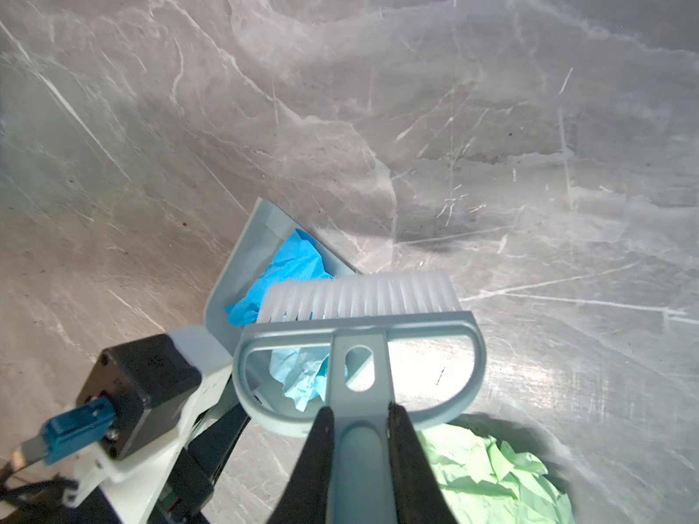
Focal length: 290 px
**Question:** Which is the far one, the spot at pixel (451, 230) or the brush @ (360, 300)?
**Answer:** the spot at pixel (451, 230)

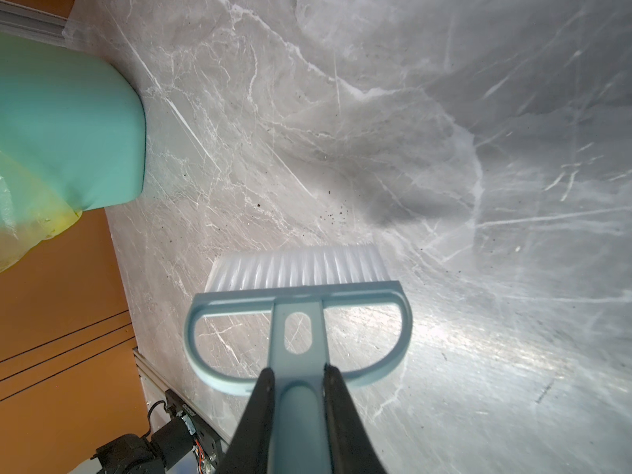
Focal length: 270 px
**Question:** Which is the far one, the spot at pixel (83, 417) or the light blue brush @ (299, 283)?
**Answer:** the spot at pixel (83, 417)

